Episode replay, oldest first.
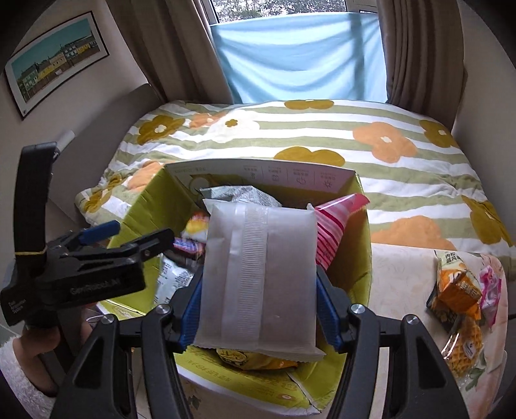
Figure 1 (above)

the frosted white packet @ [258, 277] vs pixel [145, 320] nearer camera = Pixel [145, 320].
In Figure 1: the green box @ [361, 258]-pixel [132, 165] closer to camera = The green box @ [361, 258].
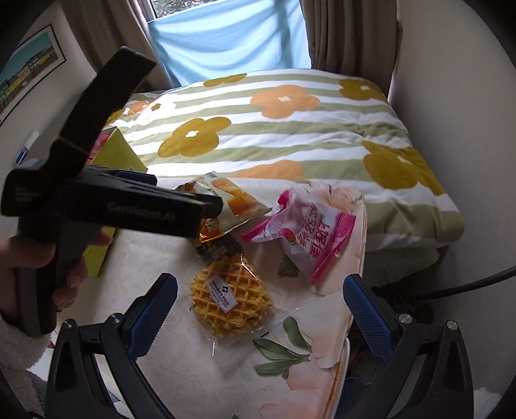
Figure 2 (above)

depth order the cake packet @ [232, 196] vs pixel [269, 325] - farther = The cake packet @ [232, 196].
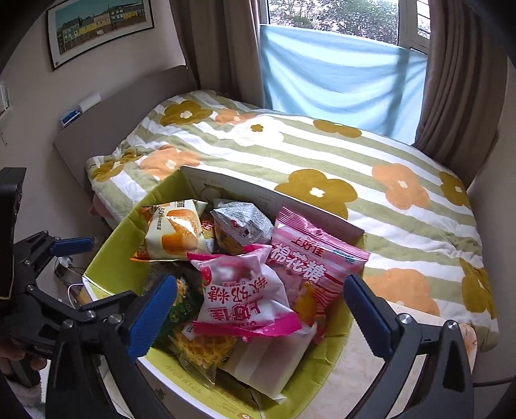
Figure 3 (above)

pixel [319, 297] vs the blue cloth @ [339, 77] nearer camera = Pixel [319, 297].
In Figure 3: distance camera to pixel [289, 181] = 69.8 cm.
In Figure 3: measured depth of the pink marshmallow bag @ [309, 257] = 19.1 cm.
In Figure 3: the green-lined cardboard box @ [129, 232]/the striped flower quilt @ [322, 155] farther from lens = The striped flower quilt.
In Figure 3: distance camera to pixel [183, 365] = 17.1 cm.
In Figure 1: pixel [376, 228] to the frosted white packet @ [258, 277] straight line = 46.4 cm.
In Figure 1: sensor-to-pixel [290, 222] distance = 11.2 cm.
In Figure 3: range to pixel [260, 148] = 83.8 cm.
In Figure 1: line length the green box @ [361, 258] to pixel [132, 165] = 102.4 cm.
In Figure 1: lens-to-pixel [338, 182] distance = 22.0 cm.
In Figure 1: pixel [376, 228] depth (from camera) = 44.7 cm.
